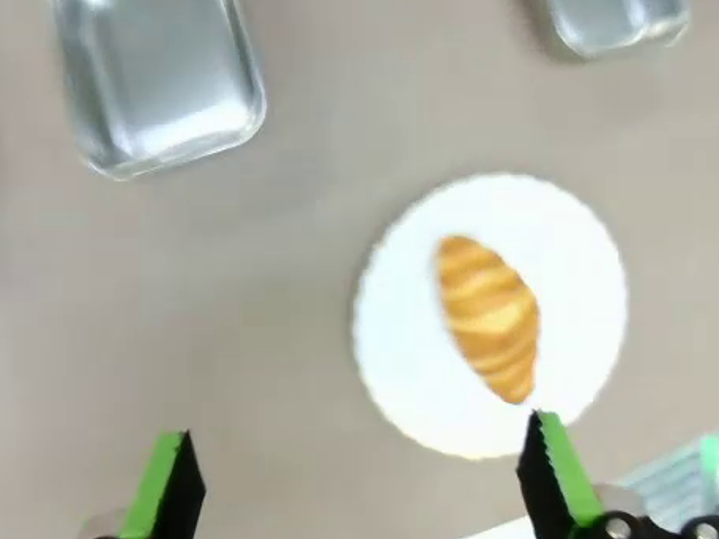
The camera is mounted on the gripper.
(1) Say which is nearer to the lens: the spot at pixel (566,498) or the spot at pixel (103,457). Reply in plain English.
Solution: The spot at pixel (566,498), by the look of it.
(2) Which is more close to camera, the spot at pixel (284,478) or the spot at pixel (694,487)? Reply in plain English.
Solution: The closer one is the spot at pixel (284,478).
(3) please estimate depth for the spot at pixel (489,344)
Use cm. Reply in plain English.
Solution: About 40.2 centimeters.
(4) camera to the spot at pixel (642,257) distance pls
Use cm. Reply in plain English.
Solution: It's roughly 45.7 centimeters from the lens.
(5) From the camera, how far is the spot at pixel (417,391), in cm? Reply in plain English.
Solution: The depth is 43.5 centimeters.
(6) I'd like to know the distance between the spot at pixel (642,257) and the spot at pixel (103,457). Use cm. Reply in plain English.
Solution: Around 48.8 centimeters, point to point.
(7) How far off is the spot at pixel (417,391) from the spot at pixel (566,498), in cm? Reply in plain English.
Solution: 33.6 centimeters
